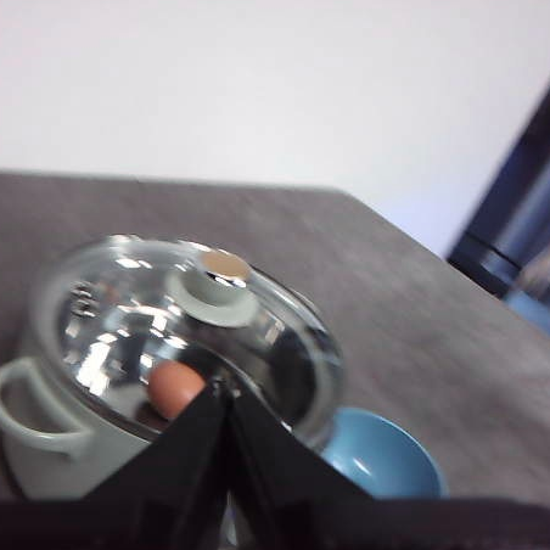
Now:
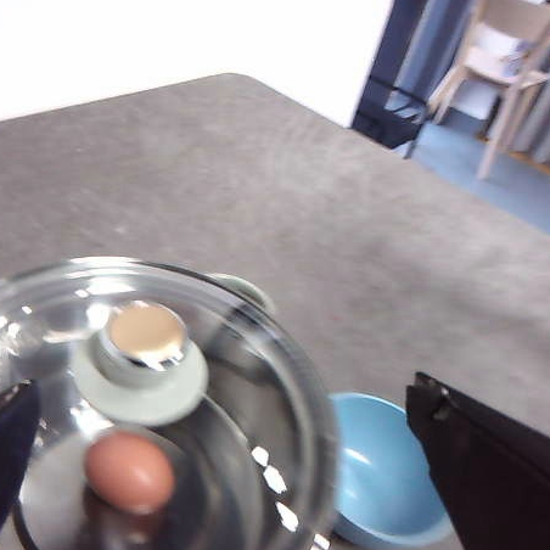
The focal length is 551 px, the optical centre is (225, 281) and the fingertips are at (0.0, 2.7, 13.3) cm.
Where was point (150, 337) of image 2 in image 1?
[225, 270]
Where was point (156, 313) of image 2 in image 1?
[233, 260]
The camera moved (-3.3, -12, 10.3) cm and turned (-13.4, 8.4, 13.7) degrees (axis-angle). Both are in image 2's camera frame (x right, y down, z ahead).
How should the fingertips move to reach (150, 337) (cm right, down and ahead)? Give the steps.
In image 1: (225, 270)
Lens distortion: small
Without the rotation = (225, 270) rotated by (13.4, -8.4, -13.7) degrees = (124, 148)
Parallax in y = 148 - 337 = -189 px
Pixels from centre = 148 - 281 = -133 px
Depth = (focal length · move down - pixels from centre · move ahead) / parallax = (551 · (-12) - (-133) · 10.3) / (-189) = (-6612 - (-1369.9)) / (-189) = -5242.1 / (-189) = 27.7 cm
Right of the camera = (x - centre x) · depth / focal length = (150 - 225) · 27.7 / 551 = -3.8 cm
Down from the camera = (y - centre y) · depth / focal length = (337 - 281) · 27.7 / 551 = 2.8 cm
Offset = (right, down, depth) - fingertips = (-3.8, 2.8, 27.7) - (0.0, 2.7, 13.3) = (-3.8, 0.1, 14.4) cm
Between the fingers? no
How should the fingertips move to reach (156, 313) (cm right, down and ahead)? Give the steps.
In image 1: (233, 260)
Lens distortion: small
Without the rotation = (233, 260) rotated by (13.4, -8.4, -13.7) degrees = (130, 136)
Parallax in y = 136 - 313 = -177 px
Pixels from centre = 136 - 281 = -145 px
Depth = (focal length · move down - pixels from centre · move ahead) / parallax = (551 · (-12) - (-145) · 10.3) / (-177) = (-6612 - (-1493.5)) / (-177) = -5118.5 / (-177) = 28.9 cm
Right of the camera = (x - centre x) · depth / focal length = (156 - 225) · 28.9 / 551 = -3.6 cm
Down from the camera = (y - centre y) · depth / focal length = (313 - 281) · 28.9 / 551 = 1.7 cm
Offset = (right, down, depth) - fingertips = (-3.6, 1.7, 28.9) - (0.0, 2.7, 13.3) = (-3.6, -1.0, 15.6) cm
Between the fingers? no
